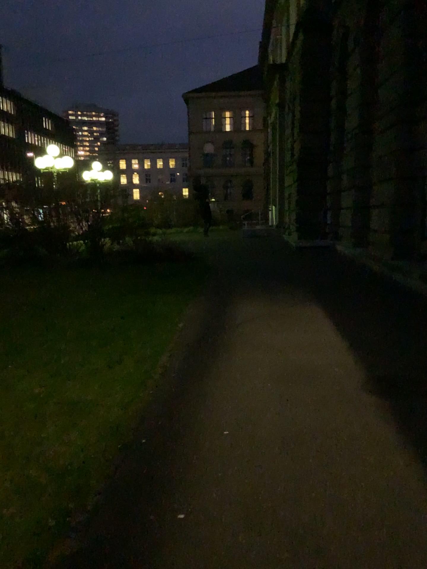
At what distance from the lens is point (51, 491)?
2.46m

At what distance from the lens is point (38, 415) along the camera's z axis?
3.31 metres

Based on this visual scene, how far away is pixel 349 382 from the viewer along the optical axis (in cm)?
381

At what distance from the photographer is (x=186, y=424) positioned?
3.21 m

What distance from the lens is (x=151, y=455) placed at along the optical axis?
2822 mm

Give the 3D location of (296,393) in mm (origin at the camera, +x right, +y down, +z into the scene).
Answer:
(641, 888, 3637)

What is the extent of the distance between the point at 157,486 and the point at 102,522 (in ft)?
1.18

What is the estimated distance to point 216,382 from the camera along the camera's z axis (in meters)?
3.94

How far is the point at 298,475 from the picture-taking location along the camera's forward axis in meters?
2.55

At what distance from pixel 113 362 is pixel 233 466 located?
2070 millimetres

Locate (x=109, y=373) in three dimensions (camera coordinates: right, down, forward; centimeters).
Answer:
(-91, 83, 414)

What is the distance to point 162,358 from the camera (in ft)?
15.1

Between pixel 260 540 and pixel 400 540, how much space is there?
61cm

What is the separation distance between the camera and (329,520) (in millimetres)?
2197

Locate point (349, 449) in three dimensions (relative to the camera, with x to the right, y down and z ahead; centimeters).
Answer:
(81, 101, 280)

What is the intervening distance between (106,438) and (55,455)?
1.12 feet
